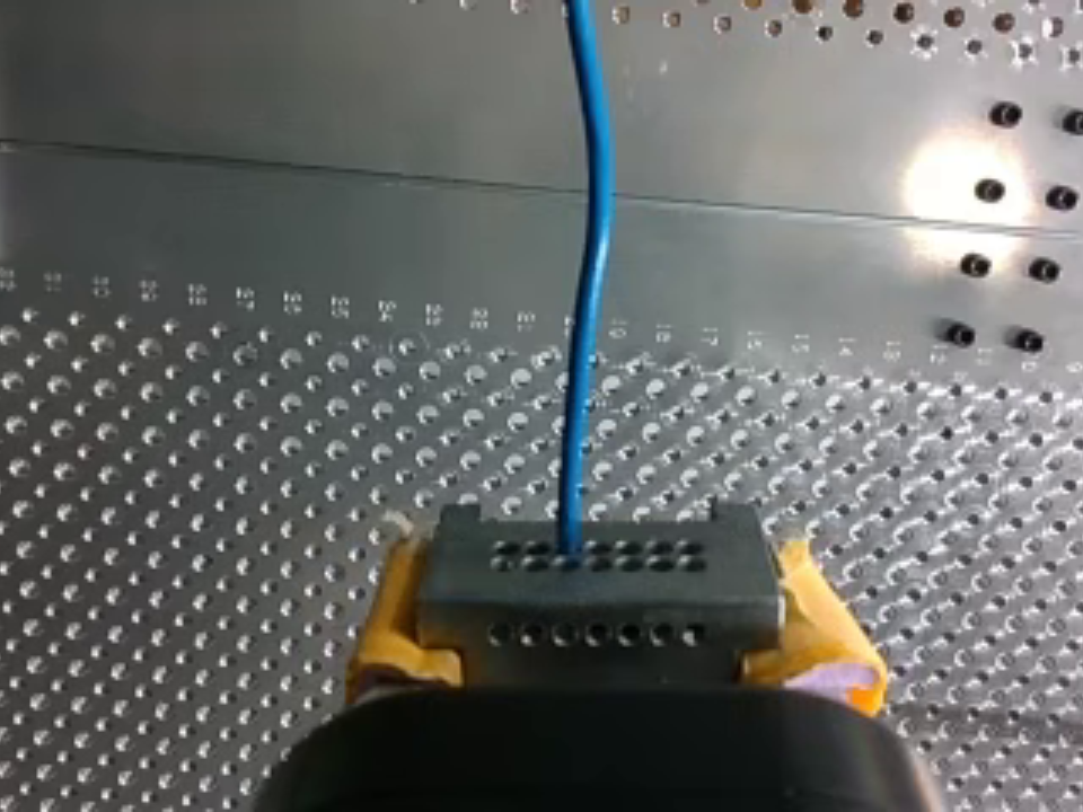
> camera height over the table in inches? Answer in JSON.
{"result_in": 17.0}
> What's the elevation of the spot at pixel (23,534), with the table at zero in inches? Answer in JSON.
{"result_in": 0.0}
